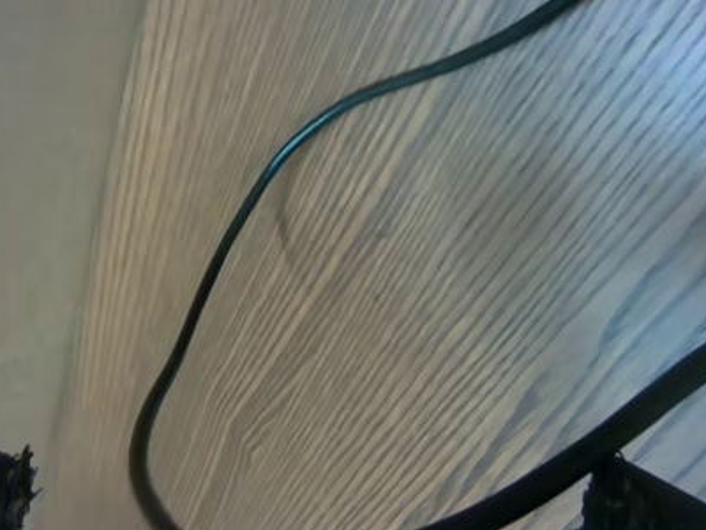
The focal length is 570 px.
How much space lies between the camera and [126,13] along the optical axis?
28.3 cm

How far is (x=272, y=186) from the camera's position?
0.853 feet

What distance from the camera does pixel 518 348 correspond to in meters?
0.210

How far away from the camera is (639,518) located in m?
0.084

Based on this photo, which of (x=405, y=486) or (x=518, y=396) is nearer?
(x=518, y=396)

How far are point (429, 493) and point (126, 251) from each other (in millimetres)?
224

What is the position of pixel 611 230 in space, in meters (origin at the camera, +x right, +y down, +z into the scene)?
(0.080, -0.011, 0.183)

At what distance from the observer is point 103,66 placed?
294 mm

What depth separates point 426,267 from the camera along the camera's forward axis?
0.223 m

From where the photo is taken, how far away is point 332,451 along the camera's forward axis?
278 millimetres

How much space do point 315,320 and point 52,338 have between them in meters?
0.246

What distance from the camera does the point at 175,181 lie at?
30.0 centimetres

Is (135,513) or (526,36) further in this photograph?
(135,513)

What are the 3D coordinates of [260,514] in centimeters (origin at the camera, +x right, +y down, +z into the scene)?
(-5.4, 14.4, 32.5)

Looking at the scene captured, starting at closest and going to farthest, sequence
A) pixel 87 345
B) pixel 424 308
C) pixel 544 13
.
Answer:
1. pixel 544 13
2. pixel 424 308
3. pixel 87 345

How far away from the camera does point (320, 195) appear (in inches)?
9.66

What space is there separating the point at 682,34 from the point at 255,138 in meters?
0.166

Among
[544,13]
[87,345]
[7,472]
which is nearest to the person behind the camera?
[7,472]

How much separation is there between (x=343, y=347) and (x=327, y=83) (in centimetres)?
11.3

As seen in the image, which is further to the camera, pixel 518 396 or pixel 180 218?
pixel 180 218

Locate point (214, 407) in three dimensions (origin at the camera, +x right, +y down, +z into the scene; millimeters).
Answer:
(-81, 83, 327)

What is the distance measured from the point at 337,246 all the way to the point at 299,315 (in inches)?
1.71
